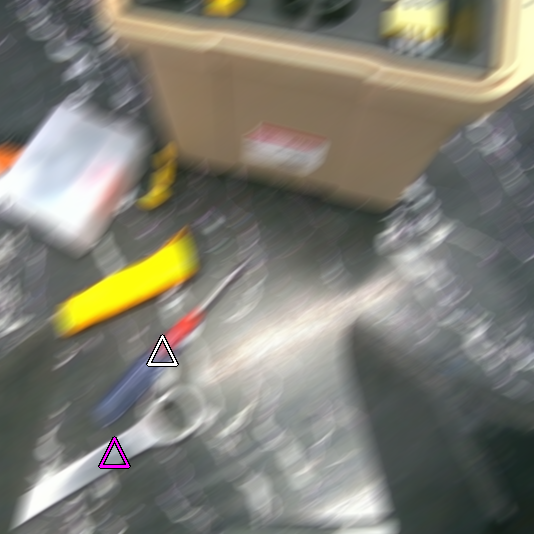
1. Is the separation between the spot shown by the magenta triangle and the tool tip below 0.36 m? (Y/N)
Y
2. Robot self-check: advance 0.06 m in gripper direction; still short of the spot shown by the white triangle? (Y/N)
Y
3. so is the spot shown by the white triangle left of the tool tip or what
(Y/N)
Y
